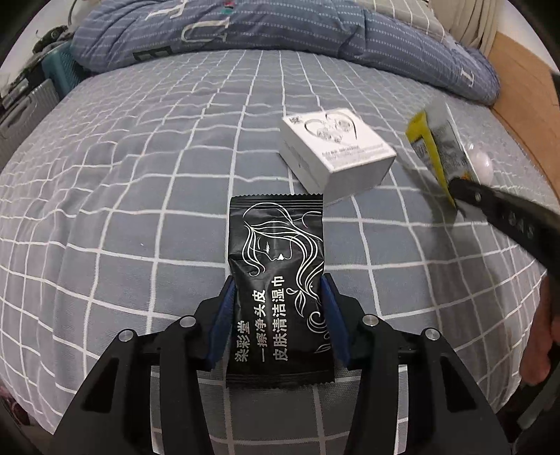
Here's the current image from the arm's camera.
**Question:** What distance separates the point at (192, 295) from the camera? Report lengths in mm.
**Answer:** ~119 millimetres

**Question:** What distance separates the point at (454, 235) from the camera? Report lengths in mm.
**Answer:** ~159 millimetres

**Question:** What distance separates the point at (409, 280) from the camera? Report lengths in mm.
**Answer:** ~134 millimetres

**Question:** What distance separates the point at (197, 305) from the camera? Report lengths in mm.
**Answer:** ~117 millimetres

